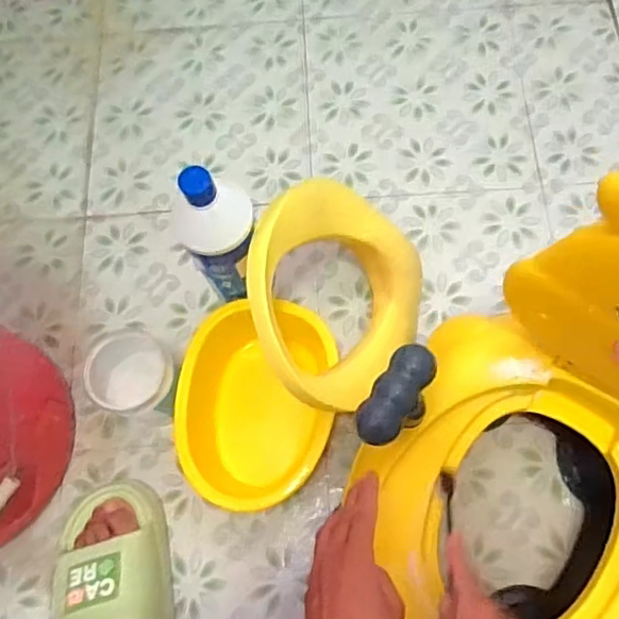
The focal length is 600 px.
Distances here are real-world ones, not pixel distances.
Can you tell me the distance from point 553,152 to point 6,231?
2.384 feet

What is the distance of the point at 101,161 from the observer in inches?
32.20

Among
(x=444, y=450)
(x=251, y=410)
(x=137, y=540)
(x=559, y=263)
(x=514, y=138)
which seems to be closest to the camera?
(x=559, y=263)

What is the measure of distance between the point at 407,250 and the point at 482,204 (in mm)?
167

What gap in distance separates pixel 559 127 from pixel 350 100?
0.950 feet

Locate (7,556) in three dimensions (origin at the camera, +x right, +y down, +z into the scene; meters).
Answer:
(-0.329, 0.270, 0.672)

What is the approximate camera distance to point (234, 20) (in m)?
0.881

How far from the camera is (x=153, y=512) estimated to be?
0.648 m

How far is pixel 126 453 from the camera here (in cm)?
69.6

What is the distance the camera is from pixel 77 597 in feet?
1.918

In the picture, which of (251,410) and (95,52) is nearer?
(251,410)

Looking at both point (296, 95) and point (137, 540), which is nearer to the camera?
point (137, 540)

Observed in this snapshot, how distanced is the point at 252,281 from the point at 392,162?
0.353m

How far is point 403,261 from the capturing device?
667 mm

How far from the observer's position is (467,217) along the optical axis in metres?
0.760

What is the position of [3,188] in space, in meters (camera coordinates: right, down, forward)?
(-0.401, -0.159, 0.797)

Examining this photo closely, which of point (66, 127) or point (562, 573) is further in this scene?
point (66, 127)

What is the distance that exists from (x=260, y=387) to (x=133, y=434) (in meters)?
0.158

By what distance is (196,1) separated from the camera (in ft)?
2.969

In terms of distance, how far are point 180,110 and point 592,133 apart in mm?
571

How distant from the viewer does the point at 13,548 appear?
677 millimetres

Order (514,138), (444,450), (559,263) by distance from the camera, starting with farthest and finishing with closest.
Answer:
(514,138) > (444,450) > (559,263)

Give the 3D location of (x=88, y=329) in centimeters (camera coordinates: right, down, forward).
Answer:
(-27.3, 2.4, 75.1)
